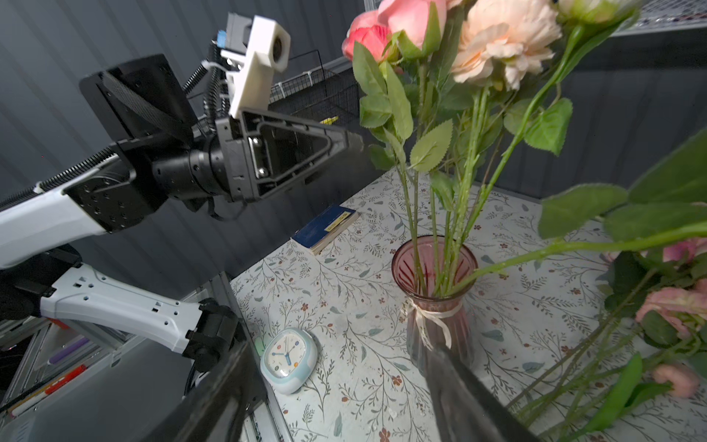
Input: If this photo were flipped upside down, would the vase appear below the peach bloom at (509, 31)?
Output: No
Input: If this photo were flipped upside down, would the vase appear above the peach bloom?
Output: Yes
Input: If a cord tied at the lens exactly reached the peach bloom, would it be too short for the vase?
Output: Yes
Input: If an object at the centre and the peach bloom were listed from left to right, would the peach bloom be listed before or after the centre object?
Output: After
Input: If an ultrasonic sensor beside the lens pinged both, which echo would return last: the vase or the peach bloom?
Output: The vase
